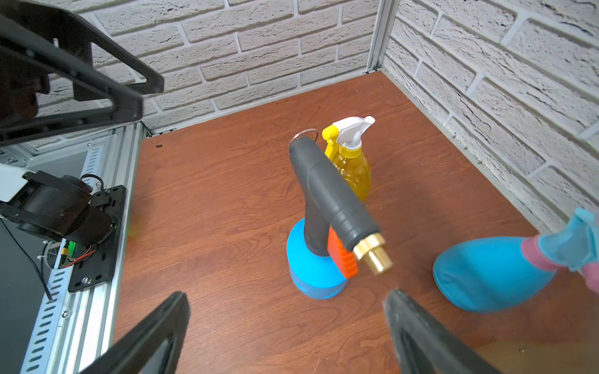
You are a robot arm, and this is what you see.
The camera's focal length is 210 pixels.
**What's the depth of the yellow spray bottle in this frame, in inches? Round it. Answer in JSON.**
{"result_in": 10}

